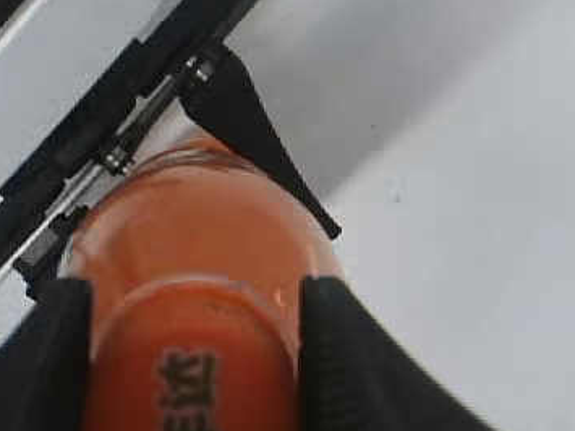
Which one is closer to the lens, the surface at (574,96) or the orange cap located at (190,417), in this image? The orange cap located at (190,417) is in front.
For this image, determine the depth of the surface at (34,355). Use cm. 9.2 centimeters from the camera.
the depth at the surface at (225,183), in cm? The camera is 15.8 centimeters from the surface at (225,183).
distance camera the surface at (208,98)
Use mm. Its depth is about 249 millimeters.
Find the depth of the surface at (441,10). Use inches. Around 13.2 inches.
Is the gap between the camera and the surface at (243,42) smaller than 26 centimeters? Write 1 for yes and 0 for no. 0
